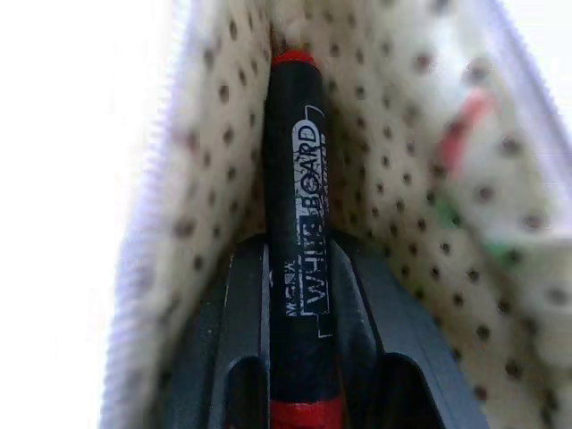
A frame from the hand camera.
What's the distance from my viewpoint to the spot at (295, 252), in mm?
83 mm
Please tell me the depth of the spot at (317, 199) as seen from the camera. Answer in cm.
8.8 cm
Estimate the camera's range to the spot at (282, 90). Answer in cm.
8.9 cm
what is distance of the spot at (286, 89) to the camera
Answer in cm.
8.9 cm
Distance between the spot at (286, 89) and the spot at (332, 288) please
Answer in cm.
5.0 cm
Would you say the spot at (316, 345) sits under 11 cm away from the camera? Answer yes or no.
yes
